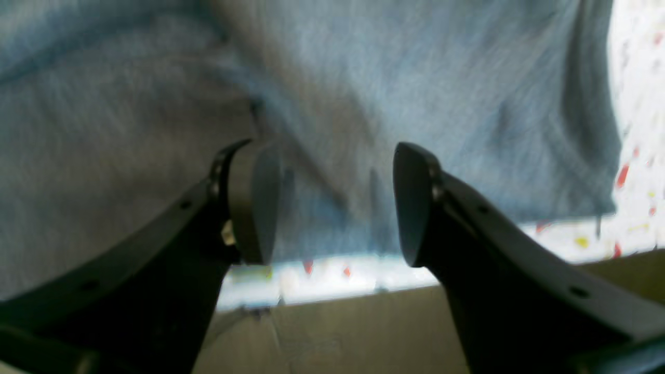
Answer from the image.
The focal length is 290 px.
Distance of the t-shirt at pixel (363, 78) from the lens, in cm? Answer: approximately 18.3 cm
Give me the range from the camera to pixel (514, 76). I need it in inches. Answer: approximately 7.6 in
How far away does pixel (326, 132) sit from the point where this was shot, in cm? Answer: approximately 18.4 cm
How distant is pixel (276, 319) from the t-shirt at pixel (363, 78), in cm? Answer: approximately 17.7 cm
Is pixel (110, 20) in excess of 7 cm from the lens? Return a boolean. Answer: true
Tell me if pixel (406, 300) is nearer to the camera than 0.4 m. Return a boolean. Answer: true
